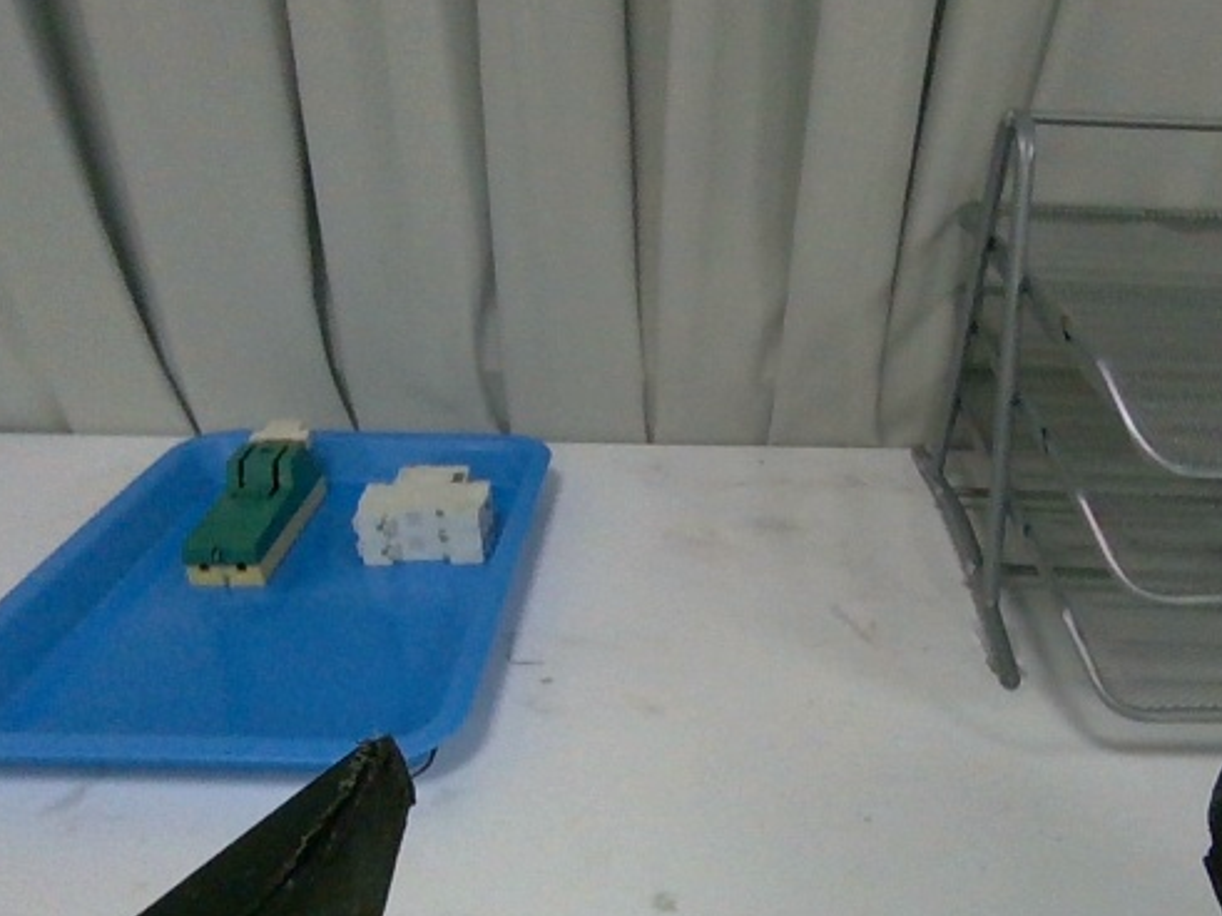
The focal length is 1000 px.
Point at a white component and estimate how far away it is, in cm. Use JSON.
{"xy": [431, 514], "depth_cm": 60.2}
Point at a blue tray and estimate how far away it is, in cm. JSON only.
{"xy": [110, 663], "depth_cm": 52.8}
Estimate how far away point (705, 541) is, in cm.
64.9
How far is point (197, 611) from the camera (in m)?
0.57
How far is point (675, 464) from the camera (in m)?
0.75
